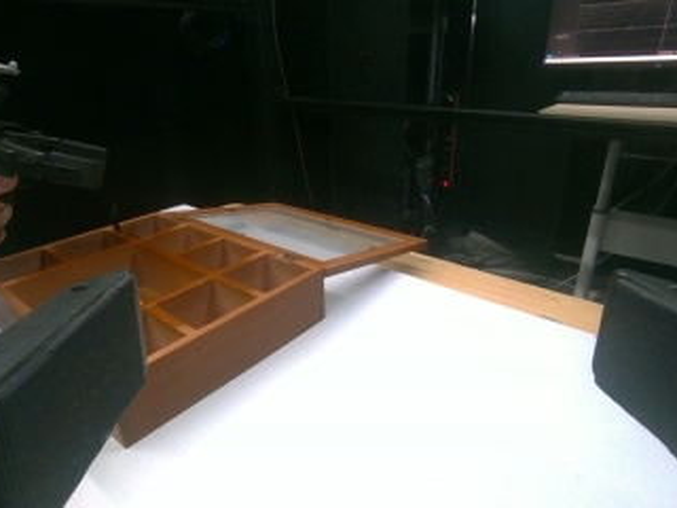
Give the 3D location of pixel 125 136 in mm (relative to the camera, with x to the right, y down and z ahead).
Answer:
(-539, -298, 1138)

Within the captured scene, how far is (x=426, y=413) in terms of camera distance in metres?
0.308

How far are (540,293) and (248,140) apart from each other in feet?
3.776

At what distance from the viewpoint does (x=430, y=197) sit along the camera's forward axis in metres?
2.164

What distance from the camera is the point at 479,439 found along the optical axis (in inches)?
11.35

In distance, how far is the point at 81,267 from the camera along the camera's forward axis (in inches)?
16.16

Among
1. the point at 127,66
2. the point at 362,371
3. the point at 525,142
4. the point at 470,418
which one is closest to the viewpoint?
the point at 470,418

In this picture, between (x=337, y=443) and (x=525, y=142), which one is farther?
(x=525, y=142)

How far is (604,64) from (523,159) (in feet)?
1.695

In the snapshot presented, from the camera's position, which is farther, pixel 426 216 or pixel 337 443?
pixel 426 216

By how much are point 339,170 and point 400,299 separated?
137.3cm

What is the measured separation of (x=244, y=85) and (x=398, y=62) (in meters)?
0.587

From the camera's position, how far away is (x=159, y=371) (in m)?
0.279

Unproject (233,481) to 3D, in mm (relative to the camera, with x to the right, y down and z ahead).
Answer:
(-59, 127, 254)

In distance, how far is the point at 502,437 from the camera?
29.0cm

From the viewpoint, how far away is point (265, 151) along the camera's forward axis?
4.682 feet

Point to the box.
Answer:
(176, 286)

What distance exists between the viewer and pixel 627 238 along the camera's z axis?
1.550 metres
